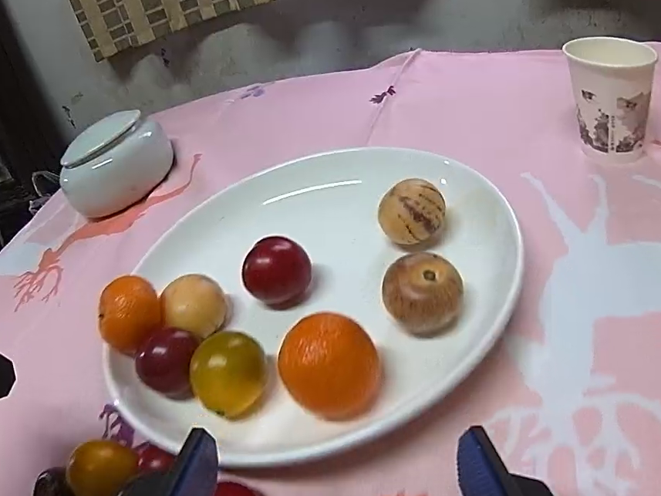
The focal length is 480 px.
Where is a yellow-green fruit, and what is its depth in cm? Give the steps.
Pixel: (227, 372)
Edge pixels: (211, 412), (246, 334)
Apparent span = sqrt((246 - 211)^2 + (412 - 334)^2) = 85 px
True span: about 4.2 cm
Depth = focal length * true span / apparent span = 480 * 4.2 / 85 = 23.7 cm
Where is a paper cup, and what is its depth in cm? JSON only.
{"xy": [611, 99], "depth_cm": 26.3}
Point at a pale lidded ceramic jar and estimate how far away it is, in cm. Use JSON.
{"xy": [117, 164], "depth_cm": 44.5}
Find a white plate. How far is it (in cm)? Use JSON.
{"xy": [316, 191], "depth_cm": 35.3}
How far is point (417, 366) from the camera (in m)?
0.23
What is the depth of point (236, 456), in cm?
18.9
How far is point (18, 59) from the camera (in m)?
1.09
